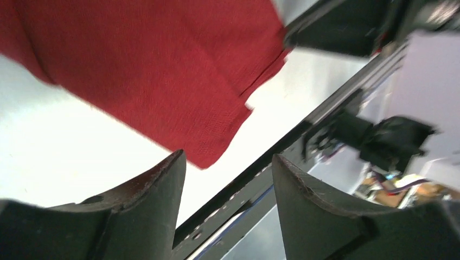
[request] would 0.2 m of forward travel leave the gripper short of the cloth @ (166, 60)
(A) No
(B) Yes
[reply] A
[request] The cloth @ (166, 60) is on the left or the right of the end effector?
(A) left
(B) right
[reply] A
